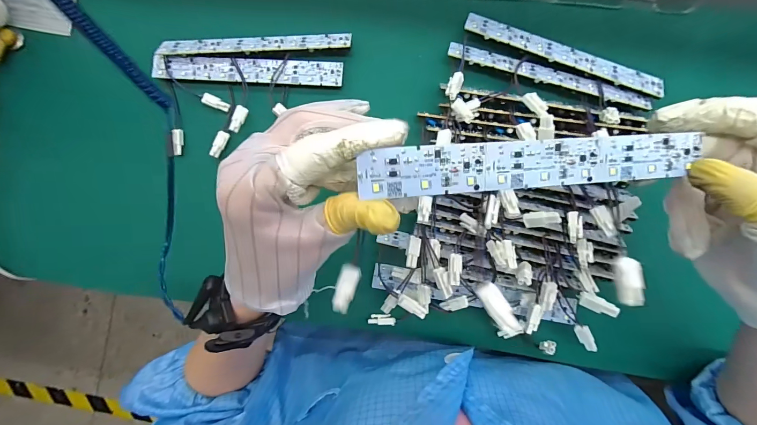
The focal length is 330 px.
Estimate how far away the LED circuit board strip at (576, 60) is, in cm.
31.5
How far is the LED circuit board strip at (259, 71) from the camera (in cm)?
33.5
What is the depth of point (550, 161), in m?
0.167
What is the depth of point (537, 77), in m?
0.312
